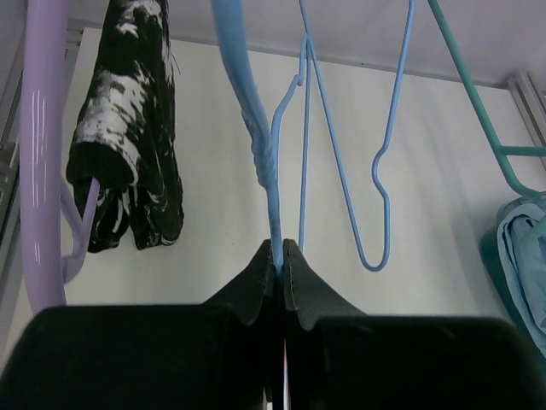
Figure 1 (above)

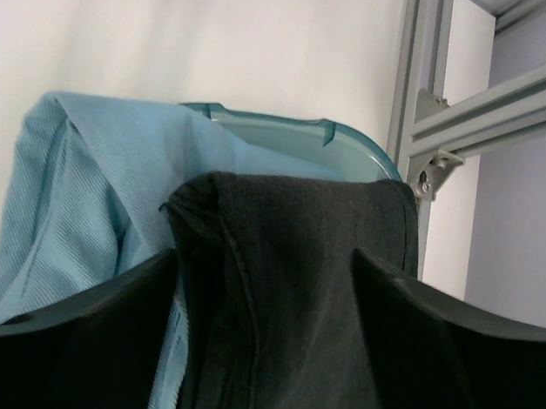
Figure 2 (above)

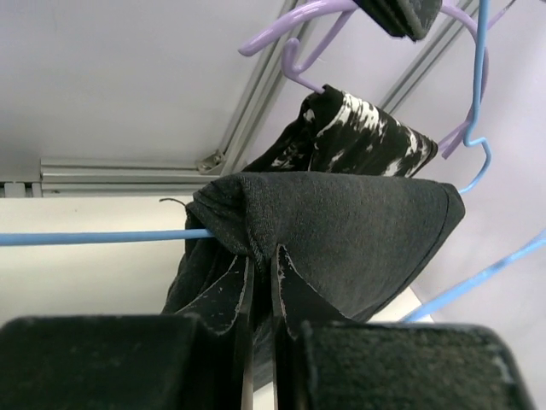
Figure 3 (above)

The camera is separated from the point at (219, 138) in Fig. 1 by 56.9 cm.
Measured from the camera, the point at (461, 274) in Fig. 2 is 42.3 cm away.
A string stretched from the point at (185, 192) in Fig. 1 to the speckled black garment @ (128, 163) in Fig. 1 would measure 32.9 cm.
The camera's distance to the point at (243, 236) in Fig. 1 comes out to 50.9 cm.
